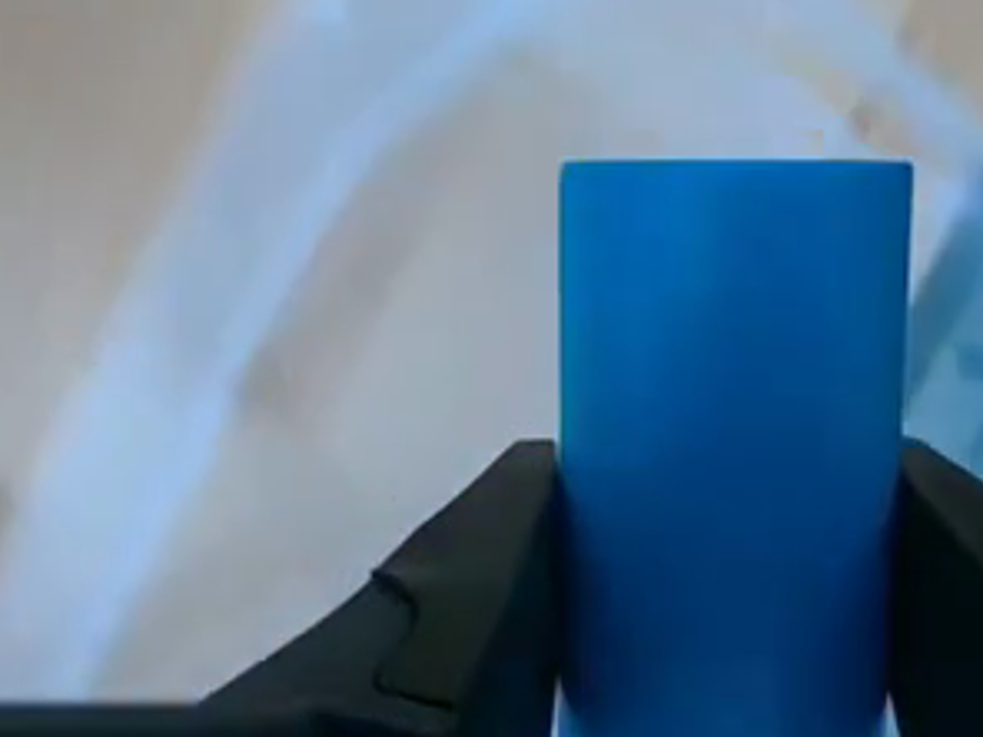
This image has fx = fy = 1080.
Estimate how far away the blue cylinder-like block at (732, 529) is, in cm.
9.1
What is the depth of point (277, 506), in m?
0.209
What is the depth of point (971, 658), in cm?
7.8
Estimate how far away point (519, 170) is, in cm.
21.2
